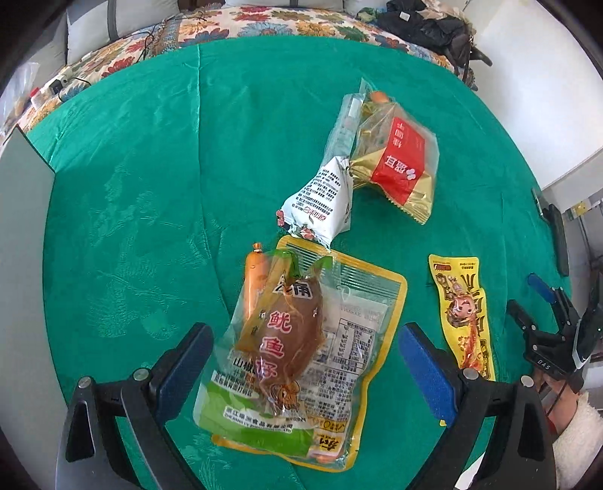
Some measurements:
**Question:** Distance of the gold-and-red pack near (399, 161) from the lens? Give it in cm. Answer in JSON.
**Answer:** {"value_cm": 15.0}

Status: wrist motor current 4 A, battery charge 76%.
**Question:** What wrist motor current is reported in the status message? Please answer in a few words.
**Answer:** 4 A

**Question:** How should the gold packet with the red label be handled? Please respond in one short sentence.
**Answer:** Grasp it gently by its sides to avoid crushing the contents.

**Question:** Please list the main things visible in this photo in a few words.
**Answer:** Snack packets, green tablecloth, floral fabric, black grippers

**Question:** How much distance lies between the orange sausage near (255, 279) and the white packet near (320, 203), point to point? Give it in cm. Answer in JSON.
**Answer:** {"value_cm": 6.2}

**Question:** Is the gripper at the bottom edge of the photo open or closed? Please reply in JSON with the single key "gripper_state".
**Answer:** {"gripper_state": "open"}

